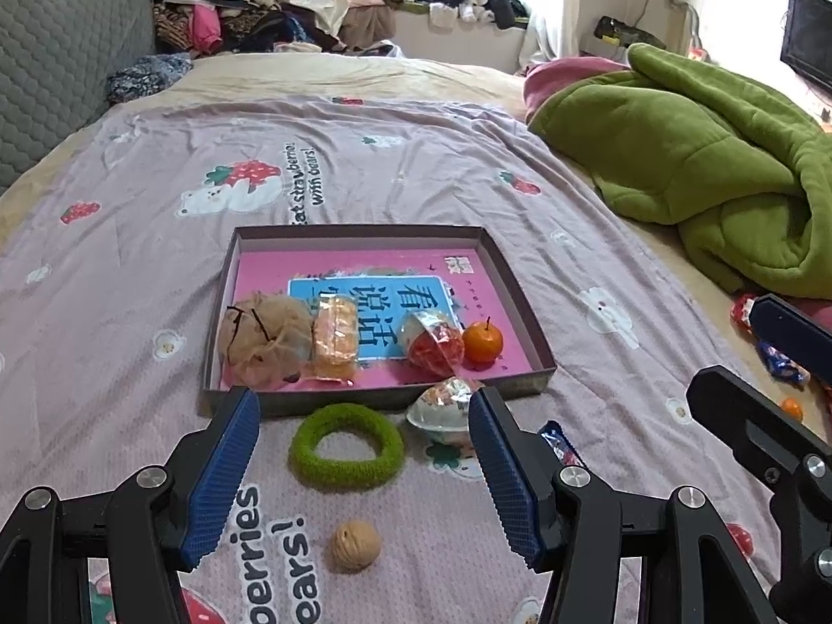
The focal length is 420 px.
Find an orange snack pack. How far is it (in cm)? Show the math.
Location: (336, 340)
Edges: (312, 339), (358, 339)
Apparent size = 358 - 312 = 46 px
Physical size: about 3.9 cm
Distance from the camera = focal length * physical size / apparent size = 420 * 3.9 / 46 = 35.6 cm
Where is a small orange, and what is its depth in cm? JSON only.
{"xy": [483, 341], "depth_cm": 36.1}
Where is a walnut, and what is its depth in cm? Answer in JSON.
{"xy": [356, 546], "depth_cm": 21.9}
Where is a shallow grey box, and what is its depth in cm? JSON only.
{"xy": [510, 282], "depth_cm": 43.4}
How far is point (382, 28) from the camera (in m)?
2.331
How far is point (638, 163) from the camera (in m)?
0.625
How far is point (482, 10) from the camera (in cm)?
230.8
